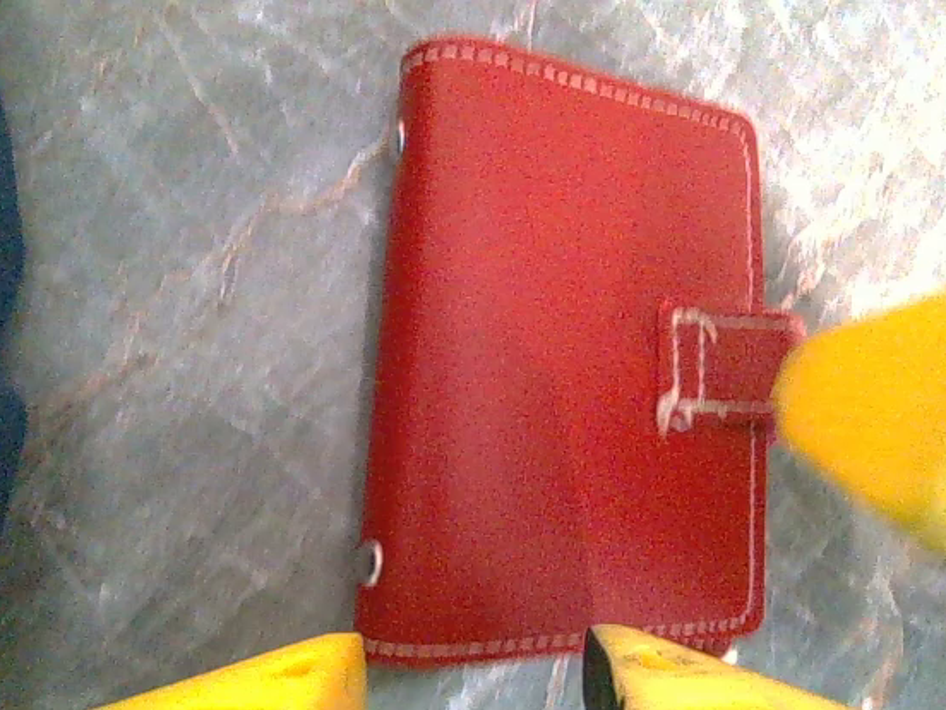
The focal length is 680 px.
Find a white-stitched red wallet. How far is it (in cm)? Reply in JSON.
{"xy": [557, 361], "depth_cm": 11.6}
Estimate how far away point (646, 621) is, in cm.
12.0
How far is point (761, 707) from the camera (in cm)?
6.9
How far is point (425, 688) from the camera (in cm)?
12.2
